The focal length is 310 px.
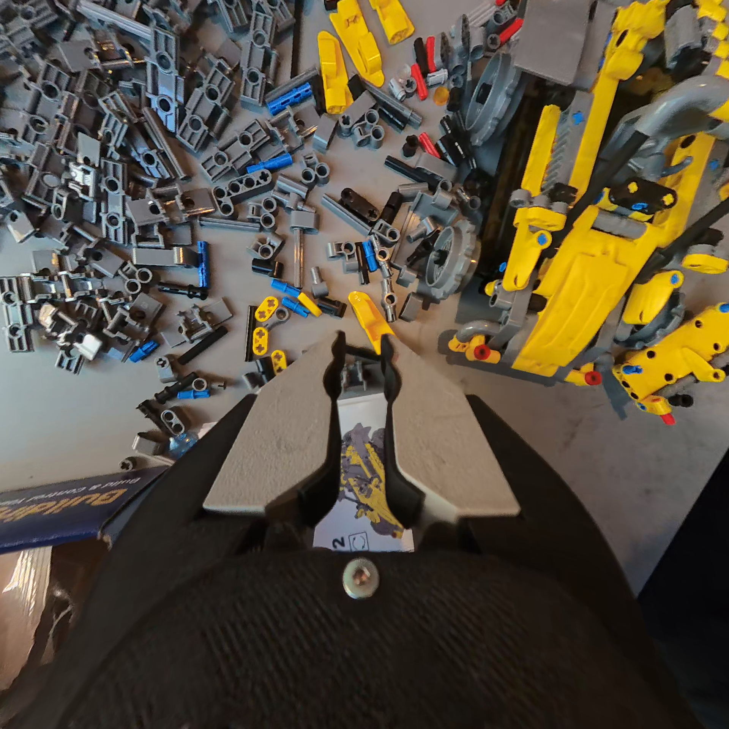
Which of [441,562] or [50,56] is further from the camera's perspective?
[50,56]

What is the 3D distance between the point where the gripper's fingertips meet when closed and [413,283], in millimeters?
50

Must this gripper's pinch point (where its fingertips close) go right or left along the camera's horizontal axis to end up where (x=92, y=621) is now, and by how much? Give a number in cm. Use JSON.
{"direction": "left", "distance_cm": 4.3}

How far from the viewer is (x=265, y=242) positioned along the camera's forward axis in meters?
0.17

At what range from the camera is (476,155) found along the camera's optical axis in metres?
0.17

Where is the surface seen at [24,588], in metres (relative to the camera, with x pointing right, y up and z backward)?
(-0.136, -0.090, -0.122)

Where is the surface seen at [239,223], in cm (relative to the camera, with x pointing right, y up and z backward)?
(-6.6, 7.4, -16.1)

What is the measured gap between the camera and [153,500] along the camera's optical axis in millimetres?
65

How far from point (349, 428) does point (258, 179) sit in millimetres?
143

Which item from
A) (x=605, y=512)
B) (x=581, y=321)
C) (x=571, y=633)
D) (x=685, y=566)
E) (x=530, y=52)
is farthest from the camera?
(x=685, y=566)

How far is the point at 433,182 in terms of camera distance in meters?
0.17

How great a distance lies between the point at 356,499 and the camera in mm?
189

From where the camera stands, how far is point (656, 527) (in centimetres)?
21.3

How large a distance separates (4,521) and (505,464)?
20.2cm

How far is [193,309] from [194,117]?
93 millimetres

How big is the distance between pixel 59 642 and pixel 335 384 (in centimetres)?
15.4

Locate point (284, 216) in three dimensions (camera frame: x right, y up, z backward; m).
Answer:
(-0.043, 0.081, -0.167)

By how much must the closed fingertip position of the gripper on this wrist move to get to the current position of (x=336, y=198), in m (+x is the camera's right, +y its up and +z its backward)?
(-0.015, 0.077, -0.017)

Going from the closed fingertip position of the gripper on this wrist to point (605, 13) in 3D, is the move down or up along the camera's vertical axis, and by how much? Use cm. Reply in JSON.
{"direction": "up", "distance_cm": 12.0}

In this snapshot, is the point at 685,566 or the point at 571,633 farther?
the point at 685,566

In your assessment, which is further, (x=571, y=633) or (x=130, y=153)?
(x=130, y=153)

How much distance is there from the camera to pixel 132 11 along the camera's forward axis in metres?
0.14

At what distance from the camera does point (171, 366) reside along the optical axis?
165 mm

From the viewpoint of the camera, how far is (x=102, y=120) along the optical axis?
14.9 centimetres

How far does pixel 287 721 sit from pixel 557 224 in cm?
15.3

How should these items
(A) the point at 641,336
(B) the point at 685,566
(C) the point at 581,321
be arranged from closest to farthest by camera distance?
(C) the point at 581,321, (A) the point at 641,336, (B) the point at 685,566

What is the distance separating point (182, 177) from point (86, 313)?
0.09 metres
